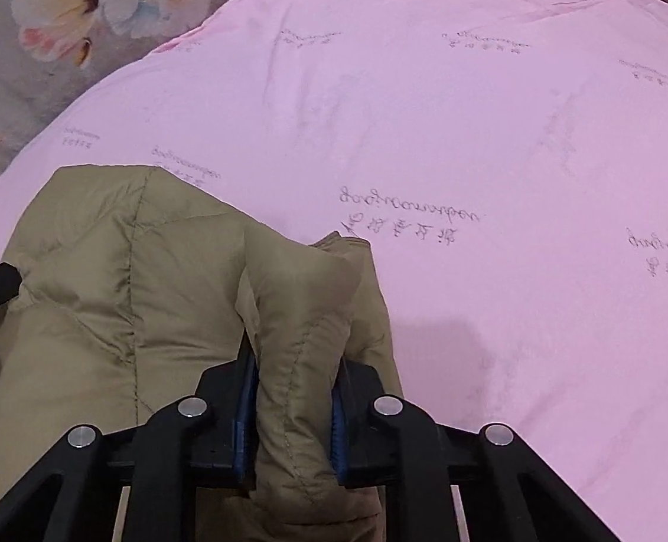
<question>I need to know: is the spot at (421, 7) over 800 millimeters from the camera?</question>
<answer>no</answer>
<question>Say the depth of the spot at (485, 289). Answer in mm.</question>
<answer>201</answer>
<question>What depth would a depth sensor at the camera report for the spot at (448, 384)? Answer in mm.</question>
<answer>184</answer>
<question>Between the spot at (157, 315) and the spot at (595, 352), which is further from where the shot was taken?</question>
<answer>spot at (595, 352)</answer>
<question>Roughly how far is the spot at (485, 289) from the spot at (87, 59) in the actual scene? Answer in mm.</question>
<answer>648</answer>
<question>From where this photo was taken, how far away is the spot at (87, 59)? Answer in mm.</question>
<answer>427</answer>
